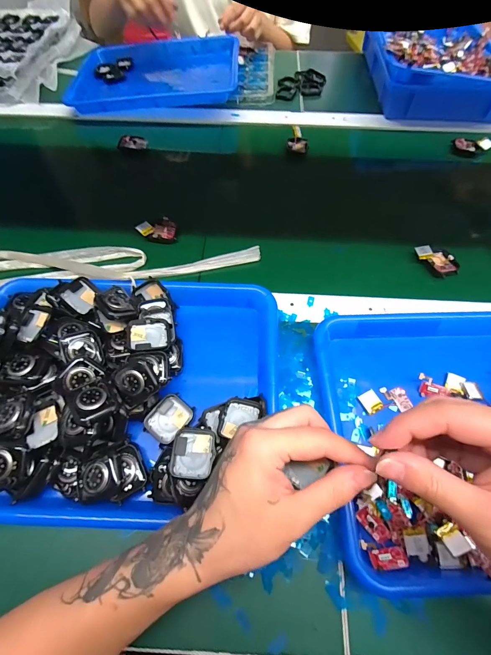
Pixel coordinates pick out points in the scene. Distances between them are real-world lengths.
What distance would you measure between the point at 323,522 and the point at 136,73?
33.84 inches

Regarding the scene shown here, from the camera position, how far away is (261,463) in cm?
18.6

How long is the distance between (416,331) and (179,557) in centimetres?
32.2

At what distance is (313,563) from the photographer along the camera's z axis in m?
0.271

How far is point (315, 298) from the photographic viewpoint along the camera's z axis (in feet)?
1.310

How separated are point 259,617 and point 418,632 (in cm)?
13.0

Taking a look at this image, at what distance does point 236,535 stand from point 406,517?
0.178 metres

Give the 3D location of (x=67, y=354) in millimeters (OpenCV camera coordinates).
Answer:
(-176, 26, 310)

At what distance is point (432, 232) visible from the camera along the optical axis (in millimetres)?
1087

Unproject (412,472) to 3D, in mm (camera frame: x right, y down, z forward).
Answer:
(94, 81, 175)

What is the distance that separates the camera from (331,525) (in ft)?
0.932

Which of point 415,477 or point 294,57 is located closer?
point 415,477

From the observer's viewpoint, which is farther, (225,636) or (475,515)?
(225,636)

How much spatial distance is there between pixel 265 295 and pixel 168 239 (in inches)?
6.91

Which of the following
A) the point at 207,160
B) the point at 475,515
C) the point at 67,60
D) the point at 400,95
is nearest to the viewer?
the point at 475,515

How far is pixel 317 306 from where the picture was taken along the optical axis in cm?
39.4

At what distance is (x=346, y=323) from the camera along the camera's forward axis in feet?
1.160

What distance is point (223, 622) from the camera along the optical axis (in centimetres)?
25.1

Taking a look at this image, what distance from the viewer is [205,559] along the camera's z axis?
0.183 meters

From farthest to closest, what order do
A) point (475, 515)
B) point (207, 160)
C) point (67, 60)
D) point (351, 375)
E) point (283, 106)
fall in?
point (207, 160) > point (67, 60) > point (283, 106) > point (351, 375) > point (475, 515)

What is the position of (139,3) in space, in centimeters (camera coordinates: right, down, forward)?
(-18.3, -56.0, 53.8)

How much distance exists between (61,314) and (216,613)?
0.315 metres

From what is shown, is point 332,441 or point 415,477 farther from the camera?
point 332,441
